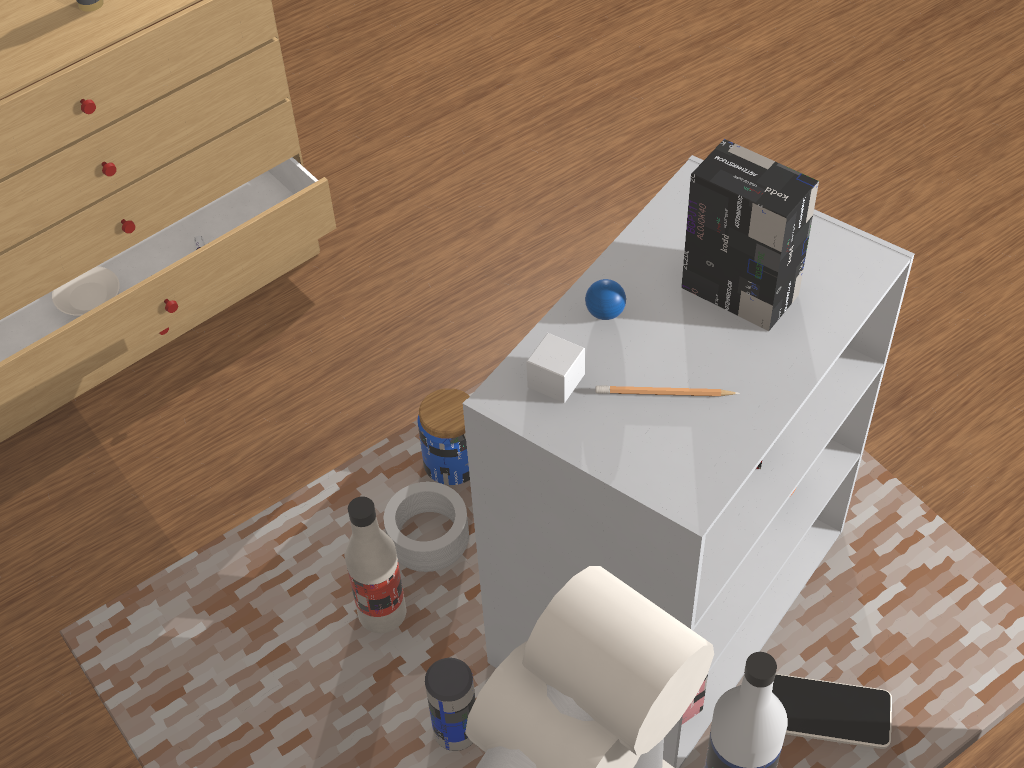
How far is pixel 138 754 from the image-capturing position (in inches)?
67.42

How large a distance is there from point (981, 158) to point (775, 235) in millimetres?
2436

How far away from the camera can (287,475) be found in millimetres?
3030

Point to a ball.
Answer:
(605, 299)

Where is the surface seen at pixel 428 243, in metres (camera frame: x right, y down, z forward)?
(-0.195, -0.328, 3.432)

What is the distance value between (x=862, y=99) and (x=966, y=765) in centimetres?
177.7

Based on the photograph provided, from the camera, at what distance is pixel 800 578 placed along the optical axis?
1.82 meters

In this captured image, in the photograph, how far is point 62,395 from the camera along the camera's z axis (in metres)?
3.14

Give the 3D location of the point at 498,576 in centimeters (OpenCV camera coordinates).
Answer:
(-1.5, 20.8, 158.6)

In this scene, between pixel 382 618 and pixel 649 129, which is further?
pixel 649 129

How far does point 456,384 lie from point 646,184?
2.456ft

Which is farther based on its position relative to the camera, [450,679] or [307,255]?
[307,255]

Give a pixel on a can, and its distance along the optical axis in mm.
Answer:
(450, 701), 1600 mm

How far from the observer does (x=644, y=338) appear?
1417 millimetres

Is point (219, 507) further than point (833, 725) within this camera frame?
Yes

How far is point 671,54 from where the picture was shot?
3.83 meters

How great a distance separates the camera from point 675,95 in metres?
3.73

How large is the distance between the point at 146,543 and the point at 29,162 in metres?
0.78

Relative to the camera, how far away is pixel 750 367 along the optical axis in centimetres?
139.0
